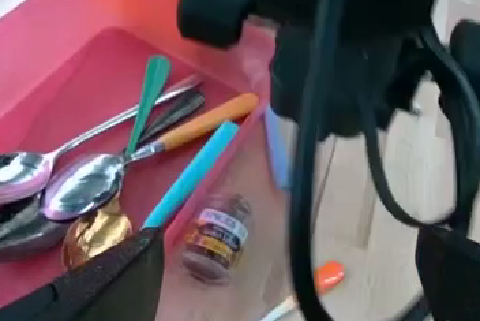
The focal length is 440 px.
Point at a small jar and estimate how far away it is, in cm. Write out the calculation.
Pixel: (217, 234)
Edge pixels: (196, 279), (236, 195)
Size in the image = sqrt((236 - 196)^2 + (279 - 195)^2) = 93 px
Physical size ≈ 6.1 cm
Distance = focal length * physical size / size in the image = 440 * 6.1 / 93 = 28.9 cm
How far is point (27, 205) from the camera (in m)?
0.290
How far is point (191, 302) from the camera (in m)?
0.297
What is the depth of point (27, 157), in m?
0.309
